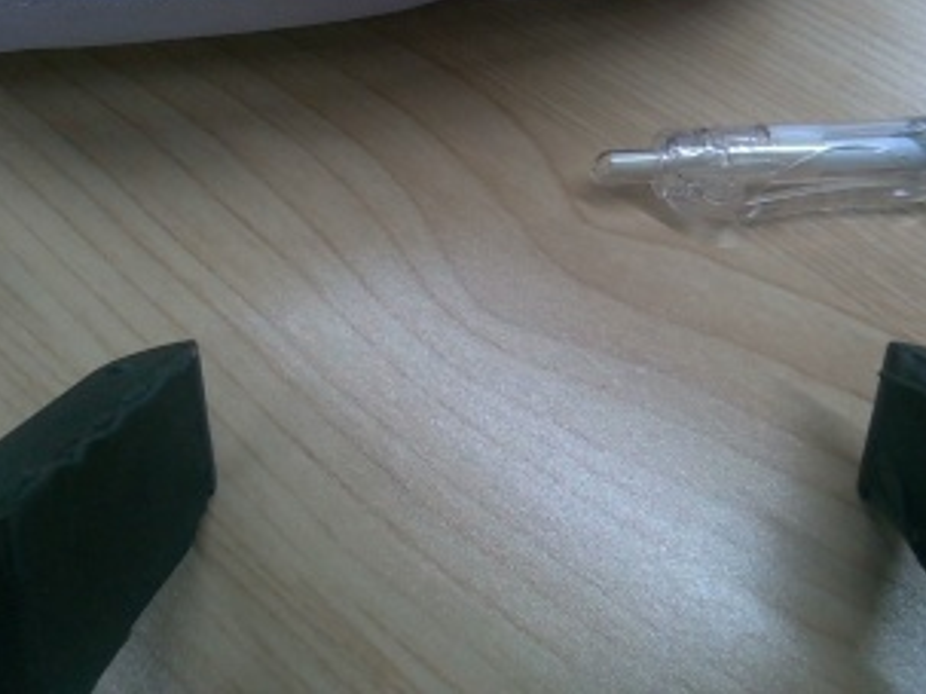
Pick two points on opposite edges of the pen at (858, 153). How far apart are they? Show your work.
Actual size ≈ 1.5 cm
Opposite edges: (857, 123), (862, 209)
Size in pixels = √((862 − 857)² + (209 − 123)²) = 86 px
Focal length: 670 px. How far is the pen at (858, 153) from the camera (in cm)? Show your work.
Distance = focal length × actual size ÷ size in pixels = 670 × 1.5 ÷ 86 = 11.7 cm
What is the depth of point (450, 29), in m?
0.137
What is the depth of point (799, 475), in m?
0.096
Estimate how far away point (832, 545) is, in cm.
9.2
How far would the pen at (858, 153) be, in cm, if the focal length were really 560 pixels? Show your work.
Distance = focal length × actual size ÷ size in pixels = 560 × 1.5 ÷ 86 = 9.8 cm
